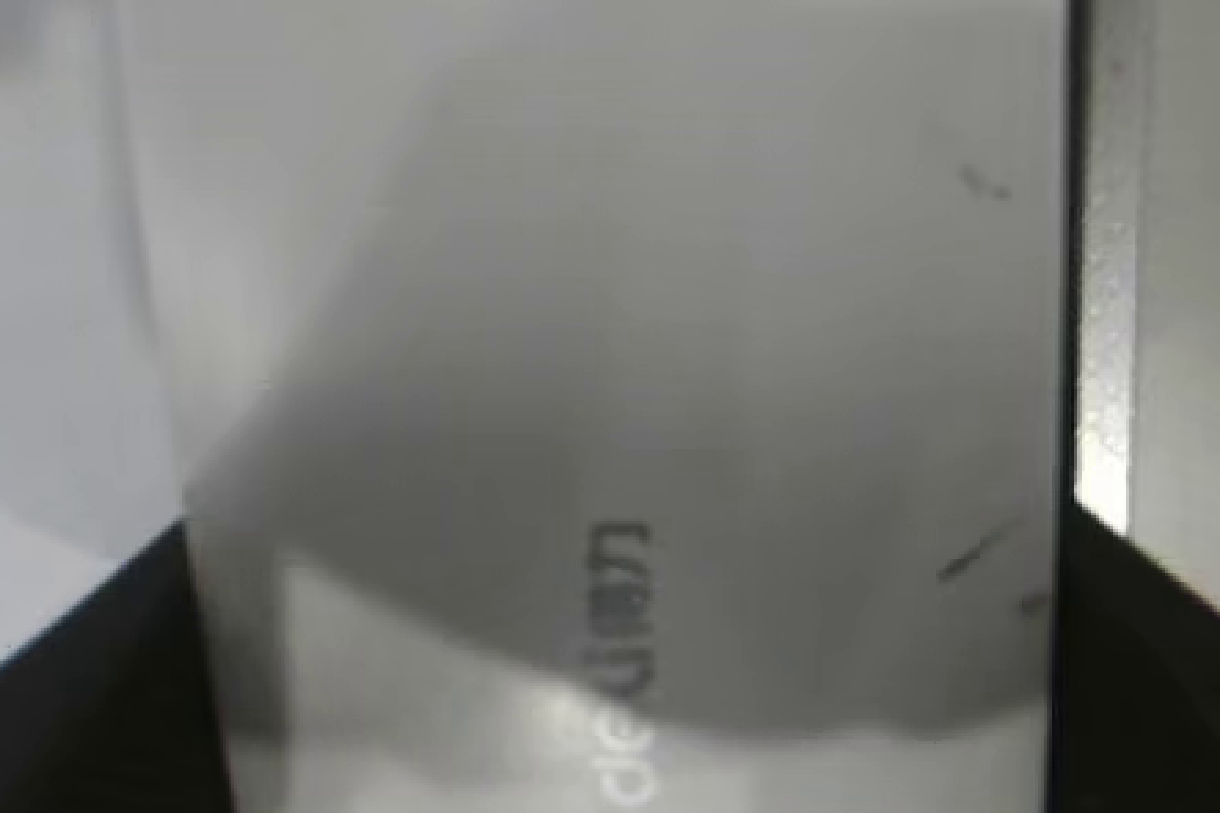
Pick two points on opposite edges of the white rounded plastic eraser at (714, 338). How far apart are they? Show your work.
Physical size ≈ 6.0 cm
Edges: (163, 338), (1058, 338)
Size in the image = 1058 - 163 = 895 px
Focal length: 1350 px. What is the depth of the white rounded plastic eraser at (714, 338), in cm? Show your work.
Depth = focal length × physical size / size in the image = 1350 × 6.0 / 895 = 9.1 cm
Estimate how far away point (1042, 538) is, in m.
0.093
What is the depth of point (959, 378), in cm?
9.0
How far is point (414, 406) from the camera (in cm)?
9.2
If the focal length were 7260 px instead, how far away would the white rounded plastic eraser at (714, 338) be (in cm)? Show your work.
Depth = focal length × physical size / size in the image = 7260 × 6.0 / 895 = 48.7 cm
